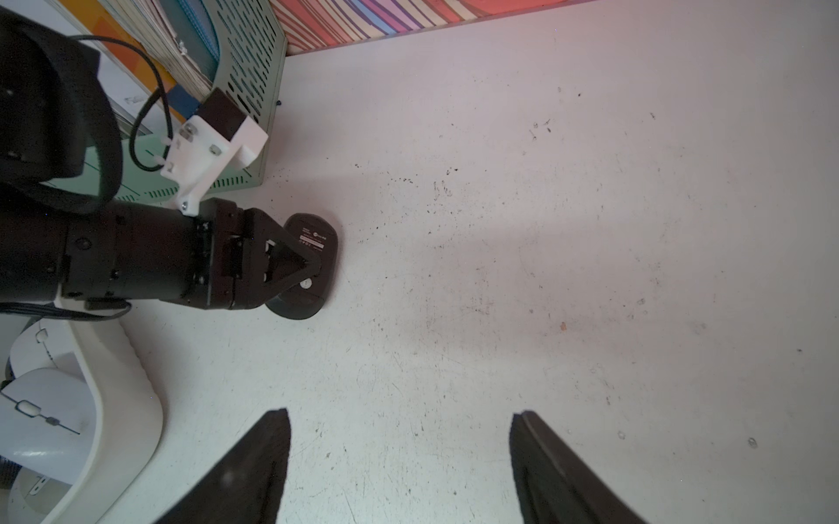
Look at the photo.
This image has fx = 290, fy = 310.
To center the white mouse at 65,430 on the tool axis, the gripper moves 27.1 cm to the left and 12.9 cm down.
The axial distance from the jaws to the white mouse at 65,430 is 8.8 cm.
